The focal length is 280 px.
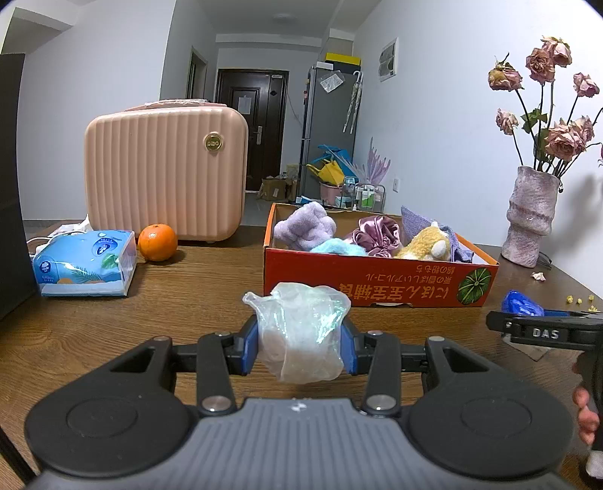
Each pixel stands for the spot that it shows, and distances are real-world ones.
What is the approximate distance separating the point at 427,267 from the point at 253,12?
156.52 inches

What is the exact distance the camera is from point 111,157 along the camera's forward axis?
37.9 cm

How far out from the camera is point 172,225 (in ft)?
1.450

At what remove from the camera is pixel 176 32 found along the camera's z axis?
196.9cm

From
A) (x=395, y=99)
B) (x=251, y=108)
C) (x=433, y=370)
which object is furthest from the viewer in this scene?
(x=251, y=108)

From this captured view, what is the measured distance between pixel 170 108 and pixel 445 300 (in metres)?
0.499

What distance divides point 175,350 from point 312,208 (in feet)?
0.837

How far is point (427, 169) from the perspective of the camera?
143.1 centimetres

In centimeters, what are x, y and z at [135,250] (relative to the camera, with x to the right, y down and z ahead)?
(-24.3, -0.2, 36.5)

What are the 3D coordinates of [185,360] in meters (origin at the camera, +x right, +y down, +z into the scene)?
(-0.042, 0.040, 0.092)

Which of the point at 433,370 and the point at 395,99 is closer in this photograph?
the point at 433,370

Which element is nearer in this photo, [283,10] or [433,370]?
[433,370]

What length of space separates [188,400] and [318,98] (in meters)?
3.009

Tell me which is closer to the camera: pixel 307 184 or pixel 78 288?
pixel 78 288

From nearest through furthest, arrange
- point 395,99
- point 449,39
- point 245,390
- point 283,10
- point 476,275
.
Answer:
point 245,390, point 476,275, point 449,39, point 395,99, point 283,10

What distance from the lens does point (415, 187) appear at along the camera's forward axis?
157.3 cm

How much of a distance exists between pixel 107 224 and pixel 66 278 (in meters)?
0.199

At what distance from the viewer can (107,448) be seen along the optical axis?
0.117 feet

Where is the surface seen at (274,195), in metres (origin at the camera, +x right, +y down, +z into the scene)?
(-0.391, -0.859, 4.161)

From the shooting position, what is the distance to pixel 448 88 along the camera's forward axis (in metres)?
1.134

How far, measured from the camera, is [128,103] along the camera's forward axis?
202.9 centimetres

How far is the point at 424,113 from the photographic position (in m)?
1.415

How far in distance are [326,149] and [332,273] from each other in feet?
8.064
